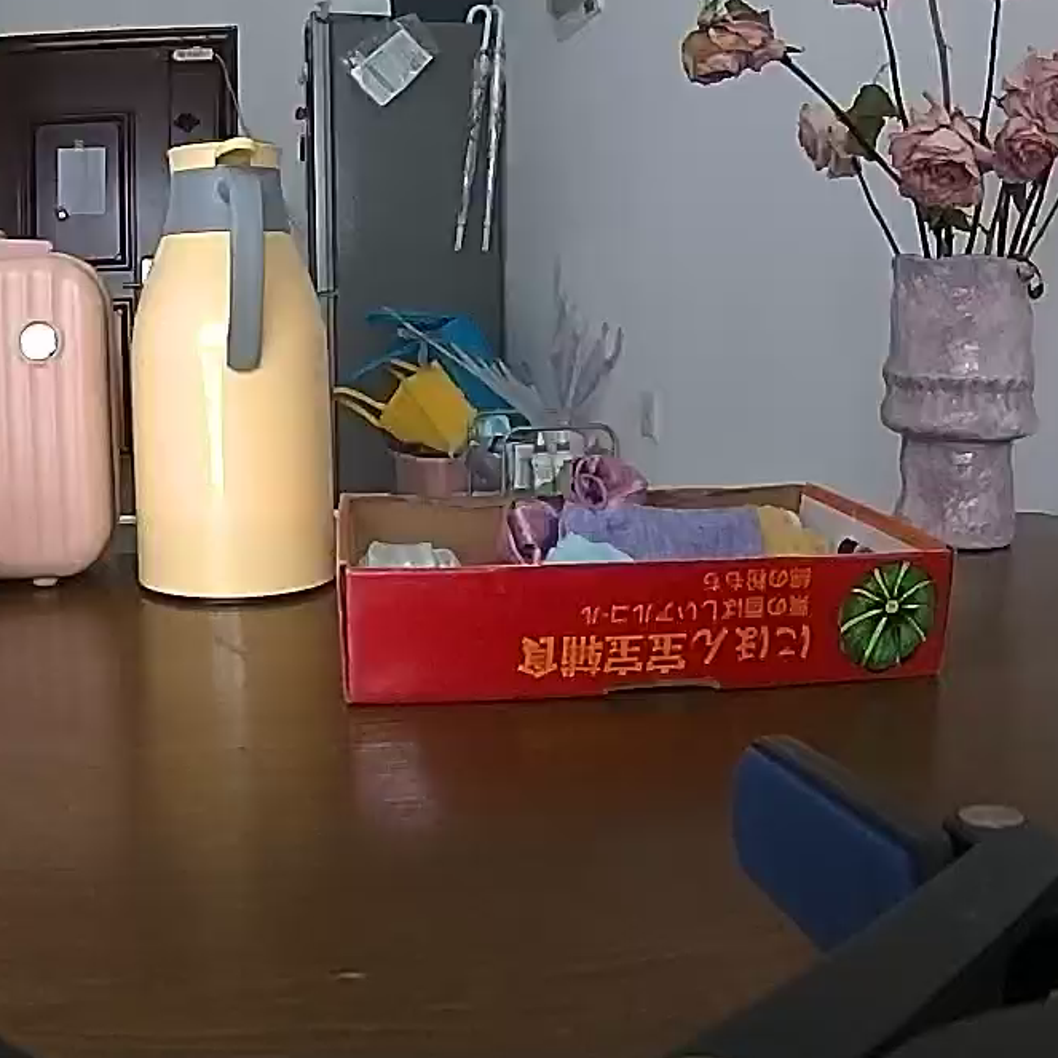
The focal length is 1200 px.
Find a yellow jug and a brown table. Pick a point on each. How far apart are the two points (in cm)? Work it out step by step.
Yellow jug: pixel (232, 441), depth ≈ 78.4 cm
Brown table: pixel (367, 840), depth ≈ 43.8 cm
Difference in the image plane ≈ 17.7 cm
Depth difference = 78.4 − 43.8 = 34.6 cm
Distance = √(difference in the image plane² + depth difference²) = √(17.7² + 34.6²) = 38.9 cm
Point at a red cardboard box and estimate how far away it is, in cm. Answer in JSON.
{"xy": [647, 648], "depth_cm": 58.1}
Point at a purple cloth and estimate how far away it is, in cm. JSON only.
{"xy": [663, 529], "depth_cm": 69.5}
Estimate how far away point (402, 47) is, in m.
3.34
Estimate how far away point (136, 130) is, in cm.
497.7
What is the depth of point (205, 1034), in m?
0.31
